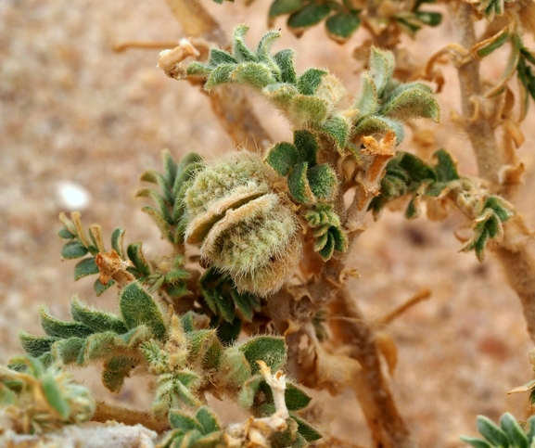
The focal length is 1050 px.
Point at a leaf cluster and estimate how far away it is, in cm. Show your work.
Position in the image: (280, 84)
Opposite edges: (211, 49), (349, 120)
Apparent size = √((349 − 211)² + (120 − 49)²) = 155 px
True size ≈ 1.2 cm
Distance from the camera = focal length × true size ÷ apparent size = 1050 × 1.2 ÷ 155 = 8.1 cm
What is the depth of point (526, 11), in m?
0.101
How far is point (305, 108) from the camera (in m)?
0.082
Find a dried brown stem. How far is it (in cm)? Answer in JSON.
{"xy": [128, 416], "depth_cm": 8.2}
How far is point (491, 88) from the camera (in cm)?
10.5
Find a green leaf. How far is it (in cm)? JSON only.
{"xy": [96, 318], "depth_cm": 8.3}
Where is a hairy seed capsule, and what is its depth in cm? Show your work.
Position in the image: (244, 223)
Opposite edges: (214, 163), (275, 289)
Apparent size = √((275 − 214)² + (289 − 163)²) = 140 px
True size ≈ 1.1 cm
Distance from the camera = focal length × true size ÷ apparent size = 1050 × 1.1 ÷ 140 = 8.2 cm
